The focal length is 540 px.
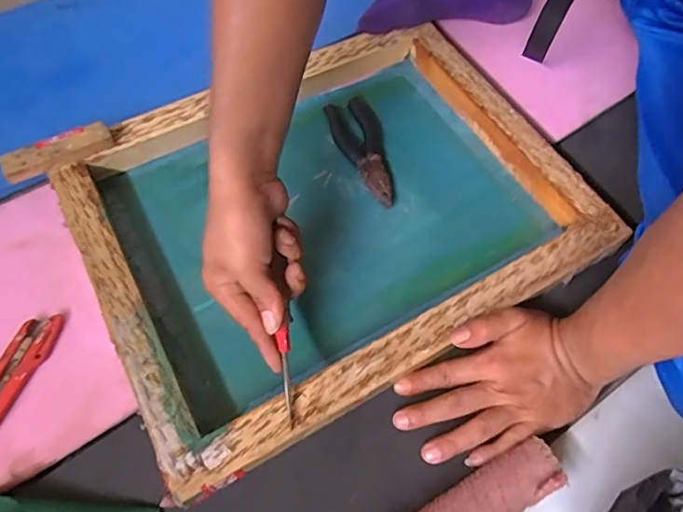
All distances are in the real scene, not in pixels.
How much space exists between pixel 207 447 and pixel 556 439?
0.298 metres

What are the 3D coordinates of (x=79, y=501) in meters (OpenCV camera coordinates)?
(-0.205, 0.191, 0.427)

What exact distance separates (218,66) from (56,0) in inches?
16.46

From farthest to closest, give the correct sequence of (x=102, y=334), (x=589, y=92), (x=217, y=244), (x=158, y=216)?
1. (x=589, y=92)
2. (x=158, y=216)
3. (x=102, y=334)
4. (x=217, y=244)

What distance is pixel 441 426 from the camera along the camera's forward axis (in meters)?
0.461

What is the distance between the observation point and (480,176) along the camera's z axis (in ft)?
1.980

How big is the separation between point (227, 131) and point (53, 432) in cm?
29.1

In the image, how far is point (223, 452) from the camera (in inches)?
16.59

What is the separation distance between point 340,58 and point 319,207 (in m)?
0.195

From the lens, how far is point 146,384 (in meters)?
0.442

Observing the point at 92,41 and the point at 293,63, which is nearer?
the point at 293,63

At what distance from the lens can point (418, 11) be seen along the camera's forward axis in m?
0.648

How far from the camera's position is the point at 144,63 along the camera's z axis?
69.2cm

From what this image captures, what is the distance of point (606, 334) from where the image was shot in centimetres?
39.5

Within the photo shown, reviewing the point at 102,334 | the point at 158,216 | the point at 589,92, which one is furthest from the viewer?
the point at 589,92

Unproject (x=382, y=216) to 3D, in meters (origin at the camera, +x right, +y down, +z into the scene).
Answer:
(0.043, -0.041, 0.565)

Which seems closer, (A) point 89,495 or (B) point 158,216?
(A) point 89,495

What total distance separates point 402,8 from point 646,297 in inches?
18.22

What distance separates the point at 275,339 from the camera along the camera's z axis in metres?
0.438

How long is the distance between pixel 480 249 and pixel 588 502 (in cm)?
24.3

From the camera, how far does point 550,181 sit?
0.554 m

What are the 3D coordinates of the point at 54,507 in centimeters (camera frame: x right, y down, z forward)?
(-22.2, 19.4, 42.3)

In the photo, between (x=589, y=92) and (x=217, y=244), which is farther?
(x=589, y=92)
